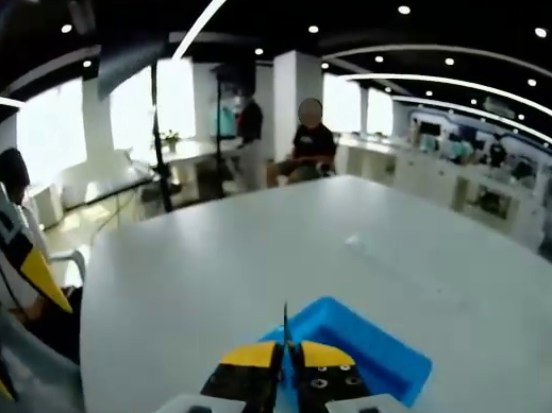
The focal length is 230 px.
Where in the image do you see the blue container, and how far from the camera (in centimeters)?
(369, 361), 21.5 centimeters

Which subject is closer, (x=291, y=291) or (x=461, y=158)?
(x=291, y=291)

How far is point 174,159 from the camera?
1.985 meters

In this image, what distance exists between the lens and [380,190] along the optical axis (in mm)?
904

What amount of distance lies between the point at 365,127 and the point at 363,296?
567.5 cm

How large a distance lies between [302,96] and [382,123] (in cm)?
292.2

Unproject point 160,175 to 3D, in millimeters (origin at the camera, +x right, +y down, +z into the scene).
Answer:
(-468, -134, 826)

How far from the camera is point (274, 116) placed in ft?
13.087

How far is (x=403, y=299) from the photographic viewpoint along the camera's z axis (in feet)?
1.050

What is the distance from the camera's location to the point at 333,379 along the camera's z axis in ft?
0.195

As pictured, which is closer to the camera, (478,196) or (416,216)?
(416,216)

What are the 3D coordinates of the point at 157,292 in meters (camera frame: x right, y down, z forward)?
(-0.214, 0.148, 0.345)

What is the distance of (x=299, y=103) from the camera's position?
355.0cm

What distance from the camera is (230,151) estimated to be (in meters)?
2.176

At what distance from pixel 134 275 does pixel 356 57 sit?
4.874 m

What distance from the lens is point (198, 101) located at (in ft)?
12.287

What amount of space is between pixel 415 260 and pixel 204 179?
8.761 ft

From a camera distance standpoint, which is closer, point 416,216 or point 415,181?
point 416,216

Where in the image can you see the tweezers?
(284, 326)
